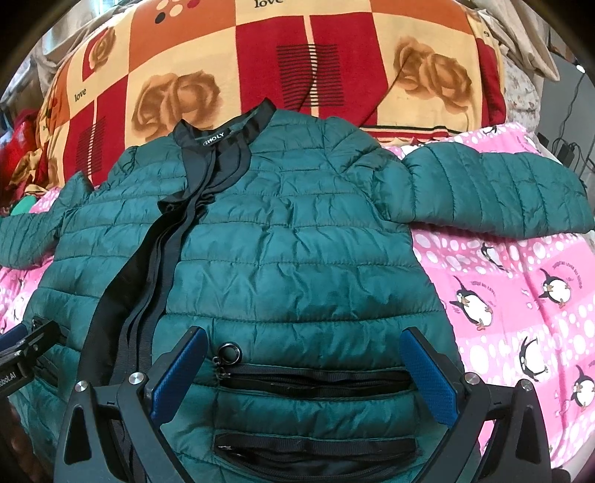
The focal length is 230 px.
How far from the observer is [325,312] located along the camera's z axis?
0.135 m

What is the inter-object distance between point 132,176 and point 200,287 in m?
0.282

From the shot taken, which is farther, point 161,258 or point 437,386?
point 161,258

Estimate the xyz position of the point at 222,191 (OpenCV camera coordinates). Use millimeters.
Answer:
(-83, -77, 232)

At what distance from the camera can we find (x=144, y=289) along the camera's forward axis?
0.141m

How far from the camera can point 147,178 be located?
0.267 m

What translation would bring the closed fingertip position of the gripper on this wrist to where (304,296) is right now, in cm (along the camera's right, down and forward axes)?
(0.2, -1.5, 1.3)

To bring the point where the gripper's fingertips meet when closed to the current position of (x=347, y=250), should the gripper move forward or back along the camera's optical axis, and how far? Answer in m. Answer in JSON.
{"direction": "forward", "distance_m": 0.047}

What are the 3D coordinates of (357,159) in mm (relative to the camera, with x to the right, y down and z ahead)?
(76, -134, 268)

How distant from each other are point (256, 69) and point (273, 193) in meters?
0.264

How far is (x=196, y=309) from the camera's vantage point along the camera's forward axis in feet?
0.456

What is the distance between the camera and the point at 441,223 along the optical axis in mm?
192

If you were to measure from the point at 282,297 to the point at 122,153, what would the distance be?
1.388 ft

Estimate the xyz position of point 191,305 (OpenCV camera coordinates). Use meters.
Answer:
(-0.072, 0.030, 0.141)

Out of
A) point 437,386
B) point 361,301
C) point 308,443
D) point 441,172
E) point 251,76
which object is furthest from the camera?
point 251,76

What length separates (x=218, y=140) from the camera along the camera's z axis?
29.6 cm

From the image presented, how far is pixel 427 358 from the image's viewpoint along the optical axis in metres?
0.078

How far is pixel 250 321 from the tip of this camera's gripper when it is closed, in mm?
31

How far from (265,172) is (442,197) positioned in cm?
20.3

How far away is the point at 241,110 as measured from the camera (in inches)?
12.26

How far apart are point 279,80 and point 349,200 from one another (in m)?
0.266

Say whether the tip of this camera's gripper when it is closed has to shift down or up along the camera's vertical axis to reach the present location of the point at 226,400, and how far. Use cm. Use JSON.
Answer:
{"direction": "down", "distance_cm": 3.9}

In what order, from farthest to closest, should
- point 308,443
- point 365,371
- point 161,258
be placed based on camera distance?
1. point 161,258
2. point 365,371
3. point 308,443

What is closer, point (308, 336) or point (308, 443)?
point (308, 443)

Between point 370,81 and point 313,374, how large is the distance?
1.403ft

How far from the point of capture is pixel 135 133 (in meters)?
0.315
